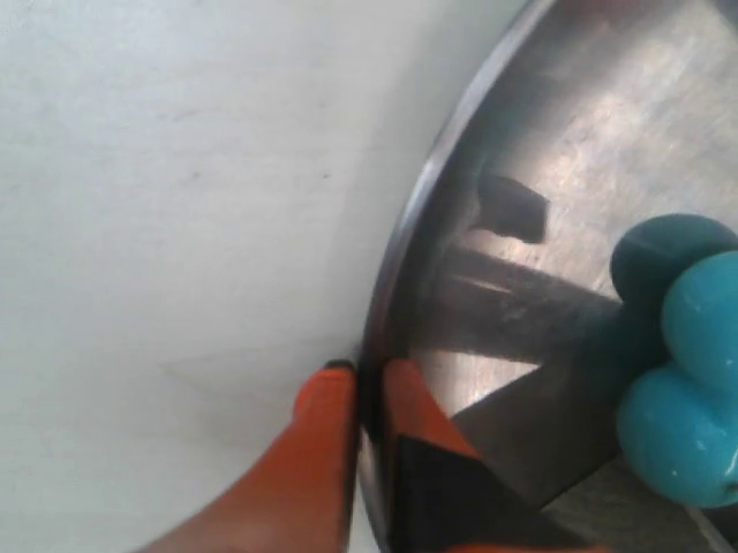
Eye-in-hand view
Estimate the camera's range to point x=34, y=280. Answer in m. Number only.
0.114

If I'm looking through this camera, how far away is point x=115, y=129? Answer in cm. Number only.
10.6

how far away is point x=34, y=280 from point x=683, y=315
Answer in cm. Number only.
12.9

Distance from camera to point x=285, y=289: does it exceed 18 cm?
no

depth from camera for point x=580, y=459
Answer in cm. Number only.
13.7

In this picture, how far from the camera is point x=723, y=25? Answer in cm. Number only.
11.1

